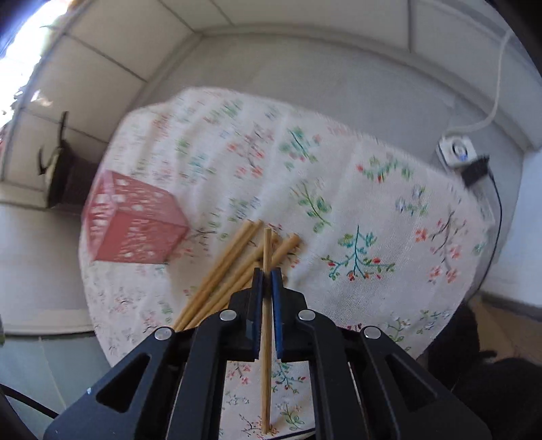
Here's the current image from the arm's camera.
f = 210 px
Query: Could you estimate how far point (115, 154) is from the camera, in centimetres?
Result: roughly 35.8 cm
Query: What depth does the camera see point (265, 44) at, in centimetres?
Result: roughly 60.3 cm
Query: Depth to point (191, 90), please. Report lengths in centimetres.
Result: roughly 29.2 cm
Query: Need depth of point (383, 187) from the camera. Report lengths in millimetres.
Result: roughly 150 mm
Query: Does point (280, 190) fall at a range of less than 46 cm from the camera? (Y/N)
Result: Y
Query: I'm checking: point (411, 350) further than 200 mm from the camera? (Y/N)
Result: N
